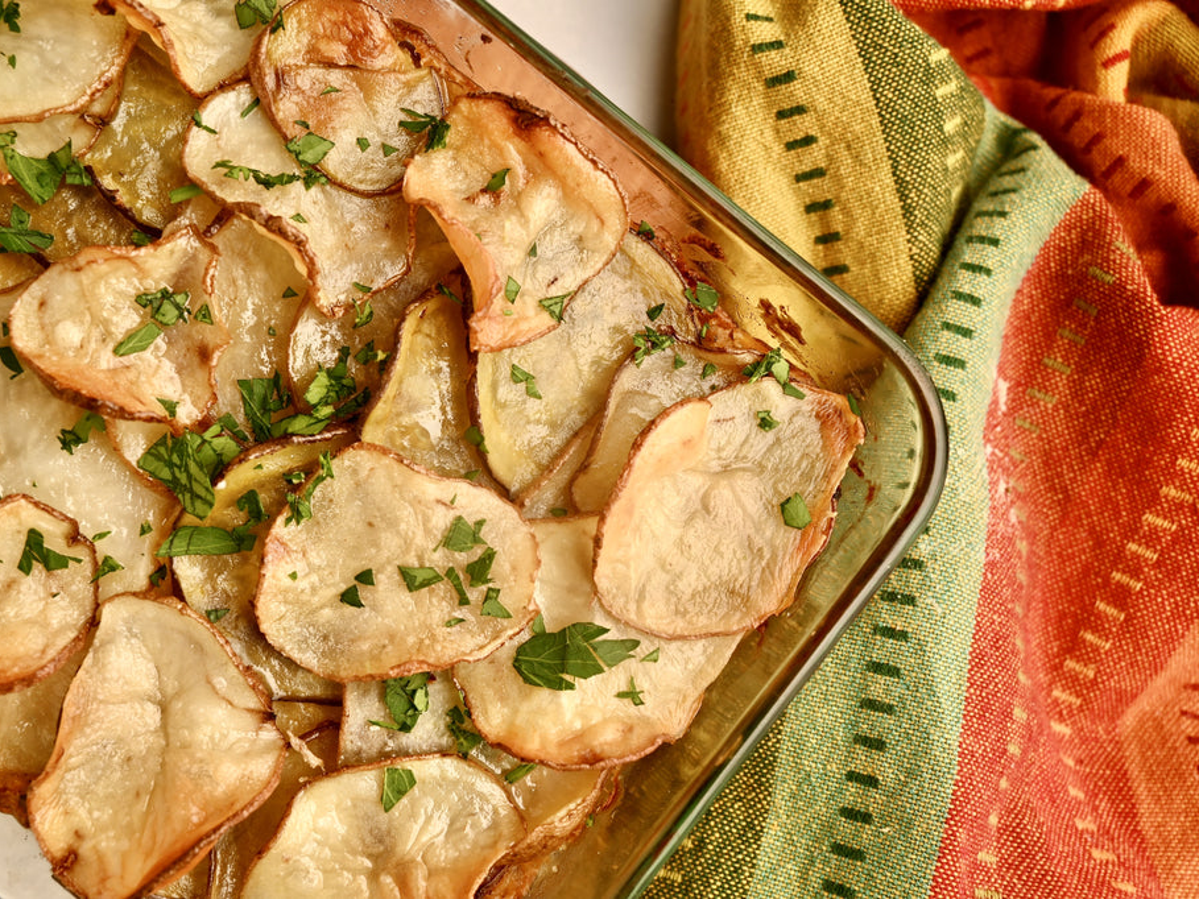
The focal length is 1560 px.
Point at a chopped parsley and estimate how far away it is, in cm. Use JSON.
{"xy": [569, 655], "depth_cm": 32.9}
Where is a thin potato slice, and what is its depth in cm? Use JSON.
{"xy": [16, 446], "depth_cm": 30.9}
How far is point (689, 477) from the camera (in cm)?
33.4
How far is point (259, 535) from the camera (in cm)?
32.2
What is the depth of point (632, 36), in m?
0.41
